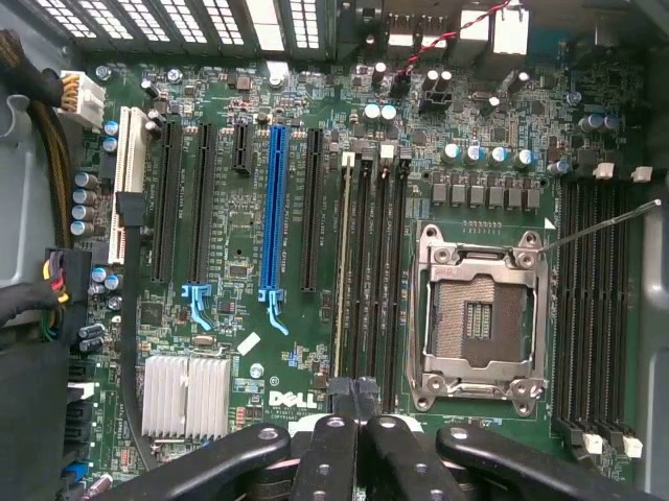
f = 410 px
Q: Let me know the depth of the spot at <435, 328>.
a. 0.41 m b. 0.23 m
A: b
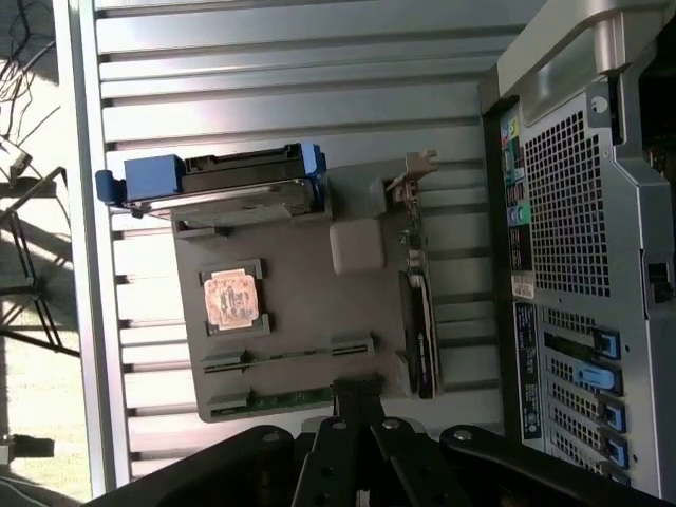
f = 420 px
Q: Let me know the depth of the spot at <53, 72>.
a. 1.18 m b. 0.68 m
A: a
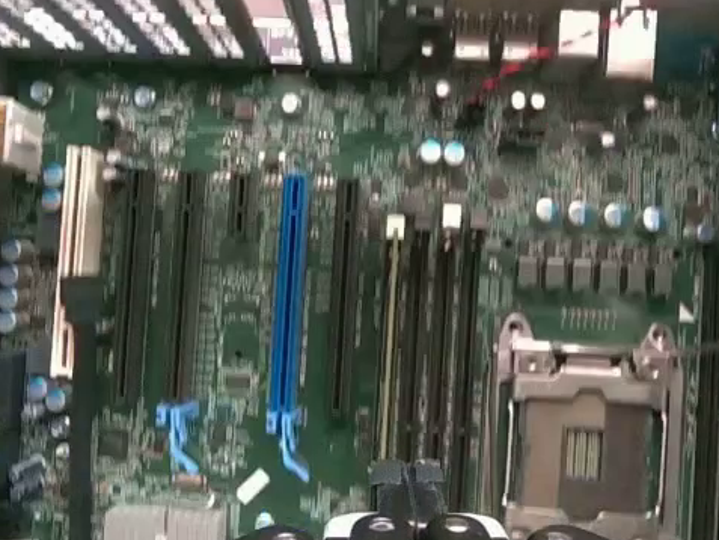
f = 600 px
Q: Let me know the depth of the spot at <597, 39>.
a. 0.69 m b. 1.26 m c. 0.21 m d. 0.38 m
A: c
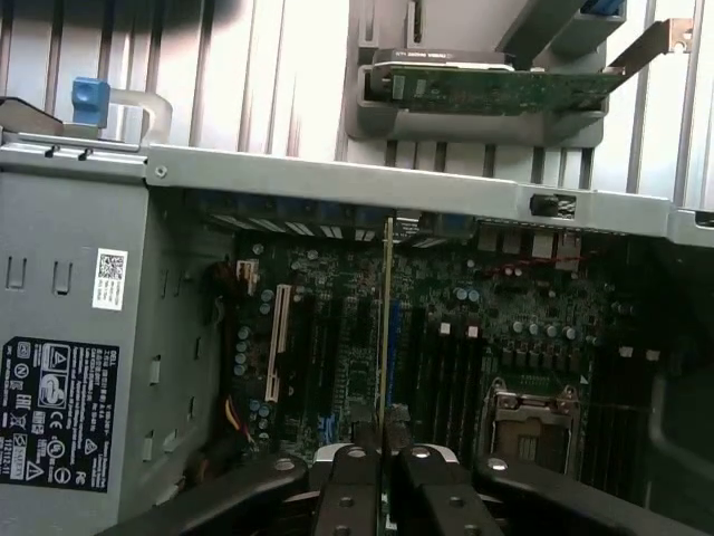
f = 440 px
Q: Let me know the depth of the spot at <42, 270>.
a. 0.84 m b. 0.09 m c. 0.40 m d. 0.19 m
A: d
